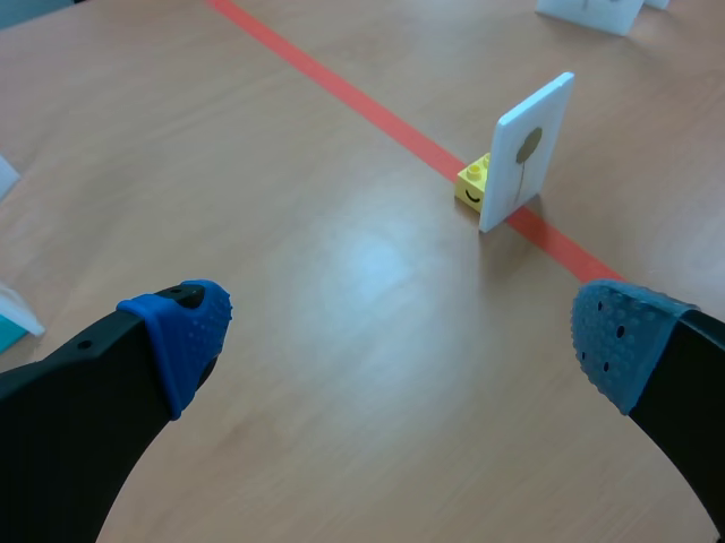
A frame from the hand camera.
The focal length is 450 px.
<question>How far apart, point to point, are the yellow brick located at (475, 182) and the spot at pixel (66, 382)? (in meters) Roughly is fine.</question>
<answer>about 0.26 m</answer>
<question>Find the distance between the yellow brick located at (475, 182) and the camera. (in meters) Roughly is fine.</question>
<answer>about 0.28 m</answer>
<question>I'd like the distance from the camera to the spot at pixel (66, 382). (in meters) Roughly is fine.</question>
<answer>about 0.07 m</answer>
